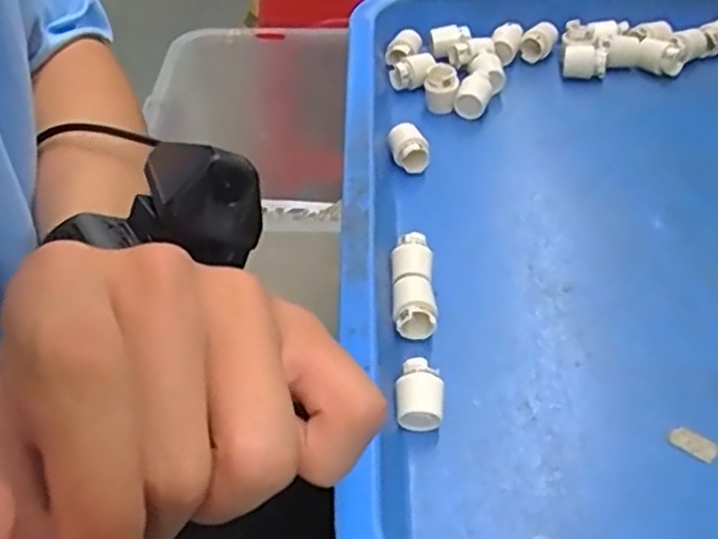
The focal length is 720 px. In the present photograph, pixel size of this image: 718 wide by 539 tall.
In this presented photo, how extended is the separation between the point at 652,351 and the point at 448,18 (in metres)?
0.28

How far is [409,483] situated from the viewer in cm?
29.9

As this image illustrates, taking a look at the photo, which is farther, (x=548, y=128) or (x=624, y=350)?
(x=548, y=128)

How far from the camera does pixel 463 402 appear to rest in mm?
325

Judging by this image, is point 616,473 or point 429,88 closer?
point 616,473

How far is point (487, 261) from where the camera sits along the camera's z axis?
384 millimetres

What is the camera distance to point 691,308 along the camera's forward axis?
1.127ft

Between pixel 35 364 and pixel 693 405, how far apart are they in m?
0.28

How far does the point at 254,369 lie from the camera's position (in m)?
0.17

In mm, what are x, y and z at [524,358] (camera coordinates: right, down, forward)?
(78, 42, 337)

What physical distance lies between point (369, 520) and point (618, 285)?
183mm

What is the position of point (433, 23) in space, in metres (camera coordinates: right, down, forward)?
(0.052, -0.172, 0.506)

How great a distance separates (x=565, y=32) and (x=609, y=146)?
0.10 m

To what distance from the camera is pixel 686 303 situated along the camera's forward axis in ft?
1.13

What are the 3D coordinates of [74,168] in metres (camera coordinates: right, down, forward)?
(-0.120, -0.043, 0.301)

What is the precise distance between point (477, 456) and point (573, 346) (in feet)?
0.24

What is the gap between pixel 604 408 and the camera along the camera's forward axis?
315 mm

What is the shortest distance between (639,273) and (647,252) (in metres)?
0.02

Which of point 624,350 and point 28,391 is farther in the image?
point 624,350

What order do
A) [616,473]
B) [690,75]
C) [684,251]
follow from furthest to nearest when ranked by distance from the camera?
[690,75] → [684,251] → [616,473]

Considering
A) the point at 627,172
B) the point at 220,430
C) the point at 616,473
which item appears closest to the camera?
the point at 220,430

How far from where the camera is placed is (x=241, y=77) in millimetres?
1258

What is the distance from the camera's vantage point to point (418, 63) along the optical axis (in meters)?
0.47
